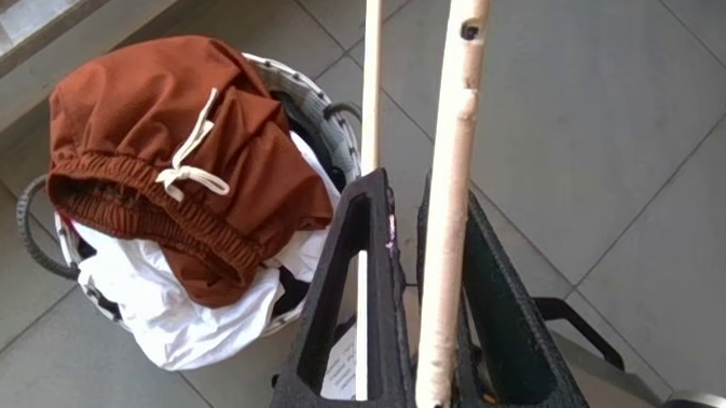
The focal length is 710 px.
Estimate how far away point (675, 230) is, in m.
1.38
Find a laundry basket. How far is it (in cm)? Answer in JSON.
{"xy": [315, 113], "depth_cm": 92.7}
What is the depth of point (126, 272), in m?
0.79
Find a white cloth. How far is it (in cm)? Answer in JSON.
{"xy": [191, 335], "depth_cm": 80.6}
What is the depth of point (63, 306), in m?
1.12
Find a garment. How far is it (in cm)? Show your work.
Position in the image: (181, 173)
Opposite edges: (91, 61), (260, 266)
Apparent size = sqrt((260 - 91)^2 + (266 - 61)^2) = 266 px
True size: about 28.9 cm
Depth = focal length * true size / apparent size = 710 * 28.9 / 266 = 77.1 cm
